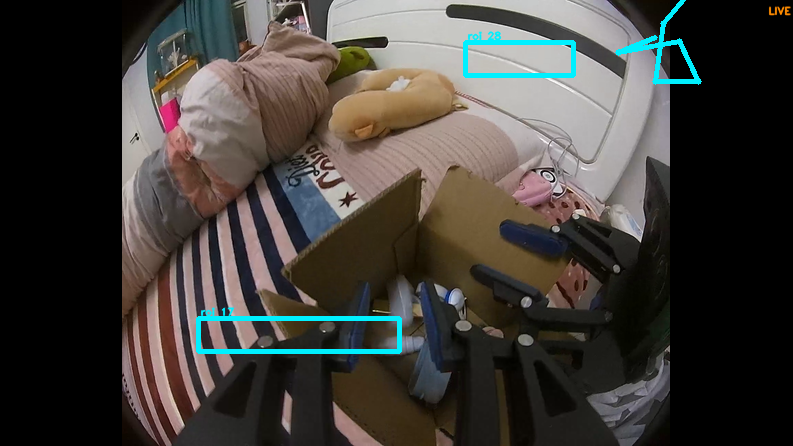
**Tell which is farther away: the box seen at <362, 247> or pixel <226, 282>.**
Pixel <226, 282> is deeper.

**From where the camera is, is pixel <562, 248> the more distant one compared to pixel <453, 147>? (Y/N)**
N

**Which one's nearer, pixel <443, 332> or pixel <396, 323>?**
The nearer one is pixel <443, 332>.

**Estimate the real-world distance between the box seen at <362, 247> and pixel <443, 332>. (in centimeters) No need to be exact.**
~11 cm

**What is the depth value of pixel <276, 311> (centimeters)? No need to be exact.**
About 10 cm from the camera.

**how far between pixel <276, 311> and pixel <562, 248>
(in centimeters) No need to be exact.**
~20 cm

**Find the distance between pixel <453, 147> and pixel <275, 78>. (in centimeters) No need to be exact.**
approx 41 cm

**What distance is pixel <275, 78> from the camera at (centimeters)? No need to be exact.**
Depth: 31 cm.

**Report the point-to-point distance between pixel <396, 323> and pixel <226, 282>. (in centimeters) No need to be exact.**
approx 32 cm

